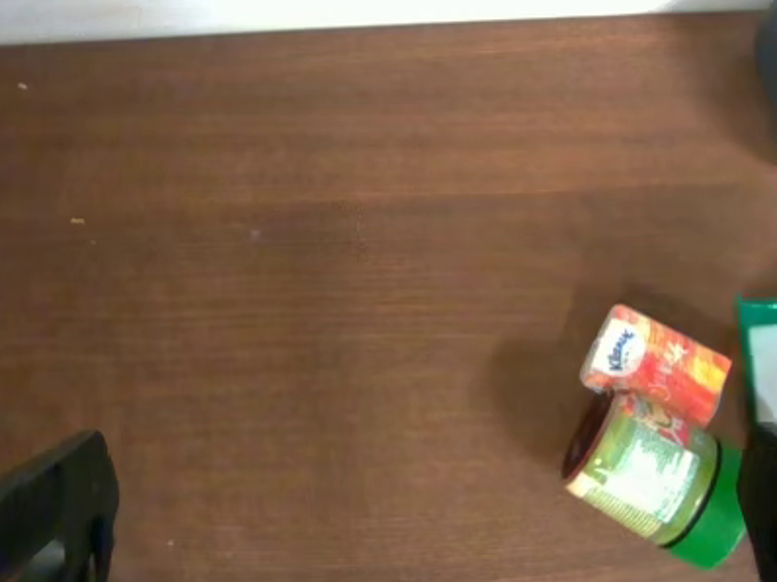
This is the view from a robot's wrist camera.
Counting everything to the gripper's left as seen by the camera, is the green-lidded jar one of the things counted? no
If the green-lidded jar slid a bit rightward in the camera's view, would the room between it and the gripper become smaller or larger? larger
